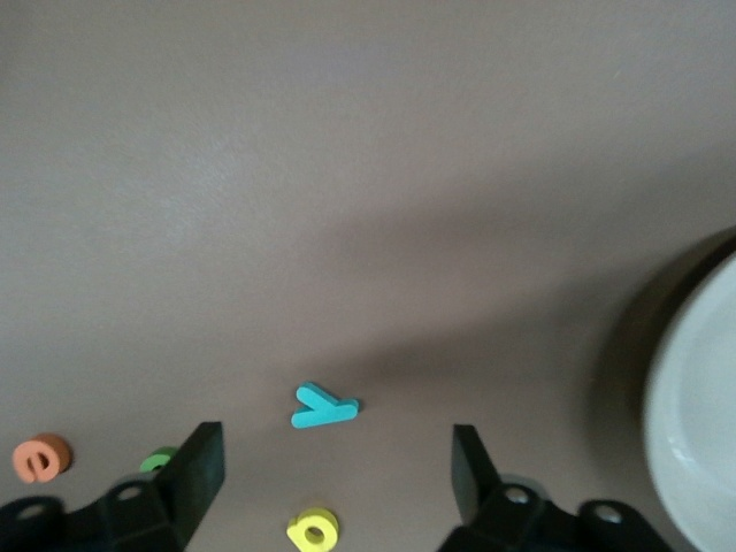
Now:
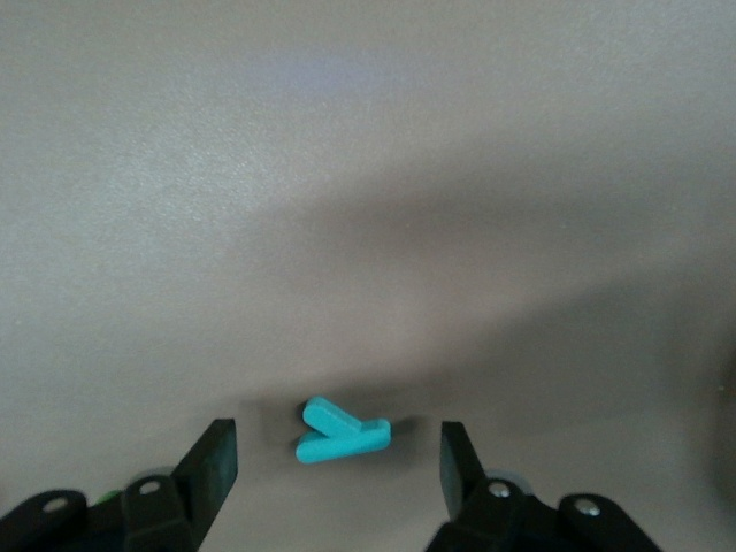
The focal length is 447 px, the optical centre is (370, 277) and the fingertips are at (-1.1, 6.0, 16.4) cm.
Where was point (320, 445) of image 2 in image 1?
[307, 415]
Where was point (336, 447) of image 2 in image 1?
[319, 417]
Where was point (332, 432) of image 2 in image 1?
[316, 406]
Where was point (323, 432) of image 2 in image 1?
[310, 406]
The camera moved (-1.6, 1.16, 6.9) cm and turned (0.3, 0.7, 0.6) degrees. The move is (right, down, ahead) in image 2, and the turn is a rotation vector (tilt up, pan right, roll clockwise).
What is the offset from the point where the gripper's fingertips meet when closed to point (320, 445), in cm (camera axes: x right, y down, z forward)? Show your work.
Same point in image 1: (307, 415)
Lens distortion: small
With the camera's turn undone = (307, 415) rotated by (-0.3, -0.7, -0.6) degrees = (303, 418)
Parallax in y = 418 - 445 = -27 px
Pixels from centre = 418 - 277 = 141 px
Depth = (focal length * move down - pixels from centre * move ahead) / parallax = (447 * 1.16 - 141 * 6.9) / (-27) = (518.52 - 972.9) / (-27) = -454.38 / (-27) = 16.8 cm
Right of the camera = (x - centre x) * depth / focal length = (320 - 370) * 16.8 / 447 = -1.9 cm
Down from the camera = (y - centre y) * depth / focal length = (445 - 277) * 16.8 / 447 = 6.3 cm
Offset = (right, down, depth) - fingertips = (-1.9, 6.3, 16.8) - (-1.1, 6.0, 16.4) = (-0.8, 0.3, 0.4) cm
Is that point where the fingertips would close? yes
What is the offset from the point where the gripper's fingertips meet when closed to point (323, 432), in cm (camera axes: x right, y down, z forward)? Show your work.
Same point in image 1: (310, 406)
Lens distortion: small
With the camera's turn undone = (310, 406) rotated by (-0.3, -0.7, -0.6) degrees = (306, 409)
Parallax in y = 409 - 432 = -23 px
Pixels from centre = 409 - 277 = 132 px
Depth = (focal length * move down - pixels from centre * move ahead) / parallax = (447 * 1.16 - 132 * 6.9) / (-23) = (518.52 - 910.8) / (-23) = -392.28 / (-23) = 17.1 cm
Right of the camera = (x - centre x) * depth / focal length = (323 - 370) * 17.1 / 447 = -1.8 cm
Down from the camera = (y - centre y) * depth / focal length = (432 - 277) * 17.1 / 447 = 5.9 cm
Offset = (right, down, depth) - fingertips = (-1.8, 5.9, 17.1) - (-1.1, 6.0, 16.4) = (-0.7, -0.1, 0.7) cm
Is that point where the fingertips would close? maybe
